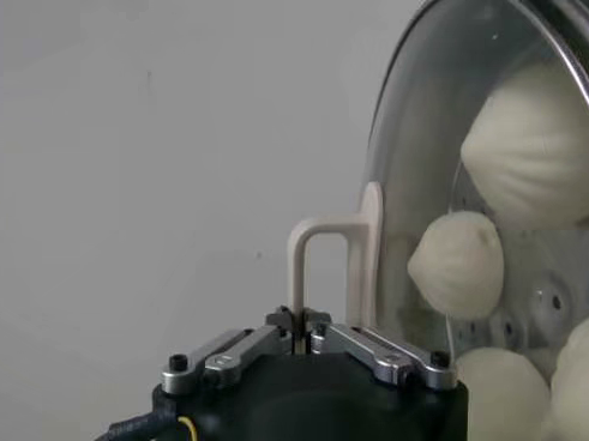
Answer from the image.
**Question:** Is pixel (505, 114) nearer to the camera than pixel (228, 289), or the other way round?
**Answer:** pixel (505, 114)

**Question:** So how far away from us is pixel (106, 394) in this picture?
**Answer:** 542 mm

**Question:** Can you tell how far pixel (144, 351) is from the camera?
**Answer:** 533 mm

**Question:** Tell me the distance from the viewpoint to pixel (7, 104).
**Answer:** 475 mm

**Question:** What's the as-the-crow-flies distance from pixel (38, 247) to pixel (144, 351)?
**Answer:** 200 mm

**Question:** Find the distance between pixel (38, 247) and the camera.
**Answer:** 509 mm

**Question:** How far does the camera sit from pixel (140, 132)?
**Answer:** 476 mm

